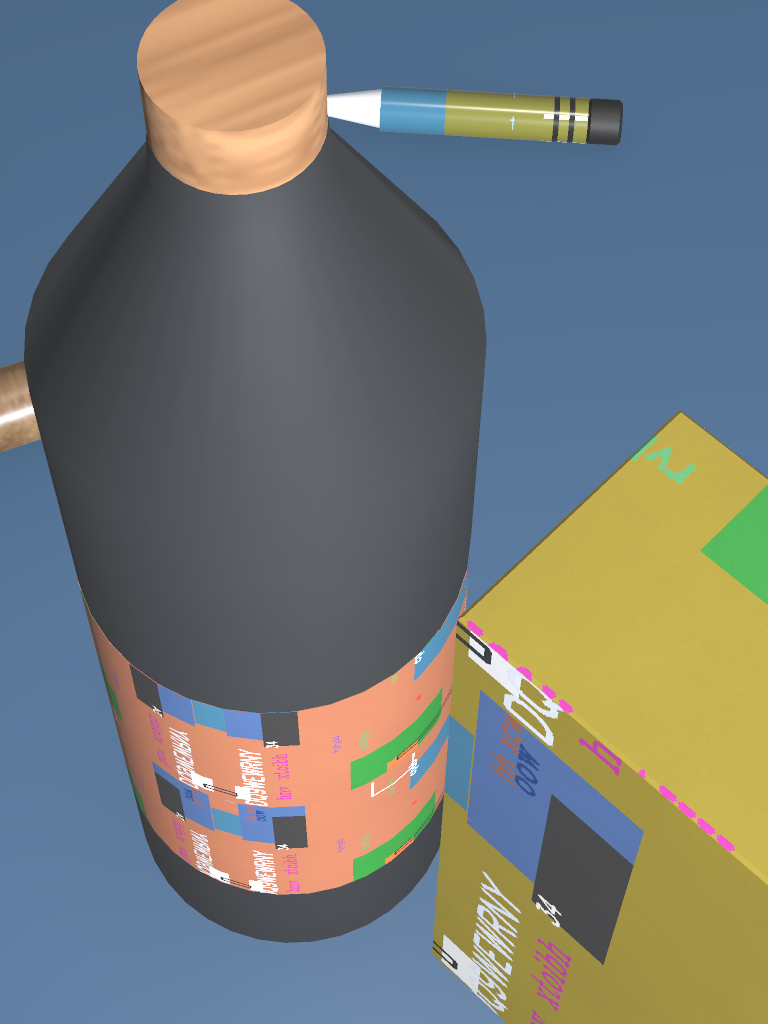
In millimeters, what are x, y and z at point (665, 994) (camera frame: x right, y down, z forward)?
(61, 104, 465)

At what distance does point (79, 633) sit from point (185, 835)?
11.4 centimetres

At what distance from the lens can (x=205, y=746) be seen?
47.7cm

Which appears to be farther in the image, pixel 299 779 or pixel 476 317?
pixel 299 779

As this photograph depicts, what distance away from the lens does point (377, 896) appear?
57.8cm

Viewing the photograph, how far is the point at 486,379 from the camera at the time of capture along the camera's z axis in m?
0.680

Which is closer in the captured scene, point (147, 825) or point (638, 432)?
point (147, 825)

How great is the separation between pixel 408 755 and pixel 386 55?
32.2 cm

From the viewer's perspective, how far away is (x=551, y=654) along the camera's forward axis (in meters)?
0.404

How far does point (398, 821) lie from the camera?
1.770 ft

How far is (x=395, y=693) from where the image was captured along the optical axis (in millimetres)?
469

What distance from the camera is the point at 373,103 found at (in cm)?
71.8

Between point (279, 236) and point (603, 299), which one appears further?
point (603, 299)

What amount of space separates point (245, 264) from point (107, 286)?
0.030 metres

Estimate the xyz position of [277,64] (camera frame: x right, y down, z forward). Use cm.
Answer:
(-1.7, -7.1, 34.0)

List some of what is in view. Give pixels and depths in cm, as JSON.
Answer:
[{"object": "bottle", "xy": [265, 478], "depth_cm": 38.1}]

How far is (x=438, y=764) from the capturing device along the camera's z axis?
540 mm

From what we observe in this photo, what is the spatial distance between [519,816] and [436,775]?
87 mm
